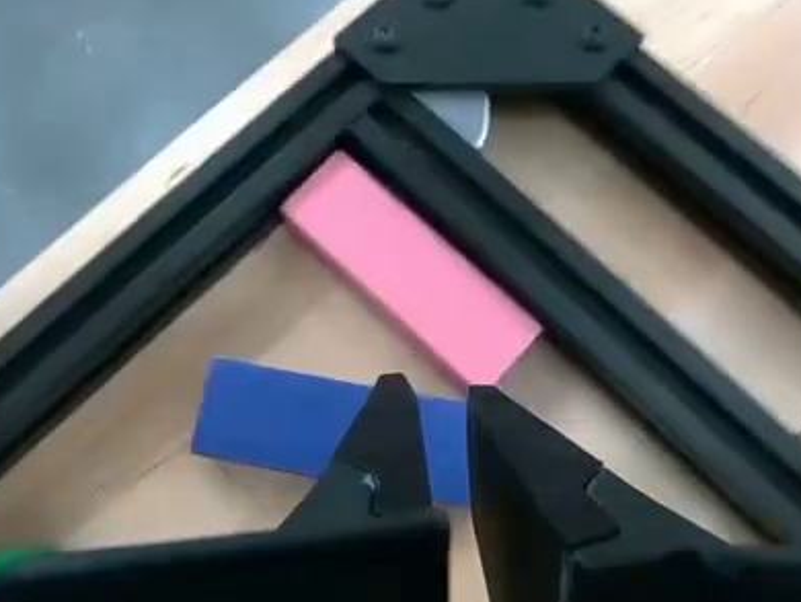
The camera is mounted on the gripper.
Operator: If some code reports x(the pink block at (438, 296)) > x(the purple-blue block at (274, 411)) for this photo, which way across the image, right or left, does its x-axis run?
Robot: Right
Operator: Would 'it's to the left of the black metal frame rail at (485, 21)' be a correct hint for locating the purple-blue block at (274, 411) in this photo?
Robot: Yes
